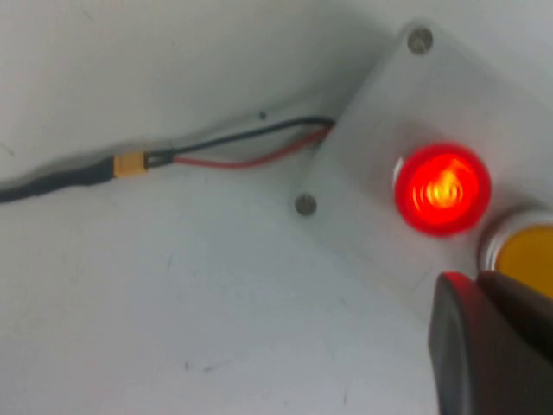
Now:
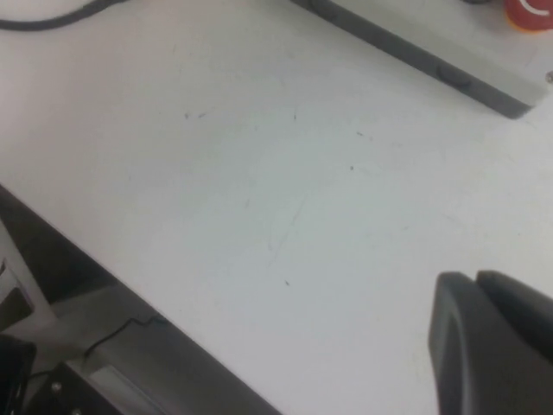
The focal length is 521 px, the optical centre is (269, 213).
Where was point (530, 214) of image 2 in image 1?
out of view
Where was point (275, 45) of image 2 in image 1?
[325, 280]
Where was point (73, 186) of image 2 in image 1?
out of view
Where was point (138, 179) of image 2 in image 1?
out of view
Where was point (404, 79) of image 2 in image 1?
hidden
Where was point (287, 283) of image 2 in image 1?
out of view
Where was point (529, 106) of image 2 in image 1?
out of view
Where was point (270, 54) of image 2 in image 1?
[317, 291]
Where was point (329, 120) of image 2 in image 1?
[397, 401]
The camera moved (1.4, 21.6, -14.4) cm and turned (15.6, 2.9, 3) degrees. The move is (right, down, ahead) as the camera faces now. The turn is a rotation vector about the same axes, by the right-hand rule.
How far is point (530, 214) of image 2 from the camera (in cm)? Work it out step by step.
Match in image 1: out of view, so can't triangulate
Depth by eye ≈ 34.0 cm
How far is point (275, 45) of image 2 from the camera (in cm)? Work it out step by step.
Match in image 1: (325, 280)
Lens distortion: small
Corrected for the turn = (325, 280) rotated by (-15.6, -2.9, -3) degrees = (309, 430)
Disparity in y = 430 − 45 = 385 px
Pixels from centre = 430 − 213 = 217 px
Depth = (focal length × move down − pixels from centre × move ahead) / disparity = (521 × 21.6 − 217 × (-14.4)) / 385 = (11253.6 − (-3124.8)) / 385 = 14378.4 / 385 = 37.3 cm
